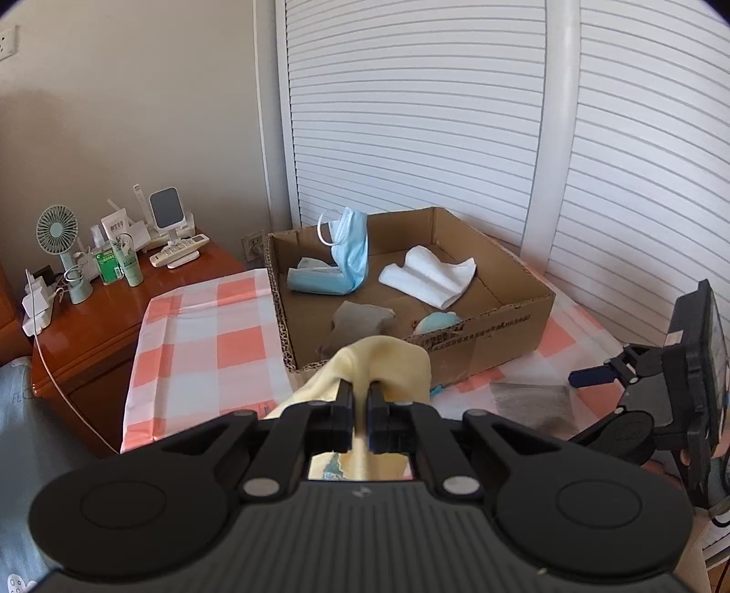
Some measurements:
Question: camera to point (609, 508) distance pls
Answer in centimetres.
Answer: The camera is 4.3 cm from point (609, 508).

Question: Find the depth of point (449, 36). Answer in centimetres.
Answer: Close to 43.7 cm.

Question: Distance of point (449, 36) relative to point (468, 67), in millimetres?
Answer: 71 mm or so.

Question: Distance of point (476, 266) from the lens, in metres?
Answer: Around 0.419 m.

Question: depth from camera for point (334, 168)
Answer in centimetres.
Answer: Approximately 83.0 cm.

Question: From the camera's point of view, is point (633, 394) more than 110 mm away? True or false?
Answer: true

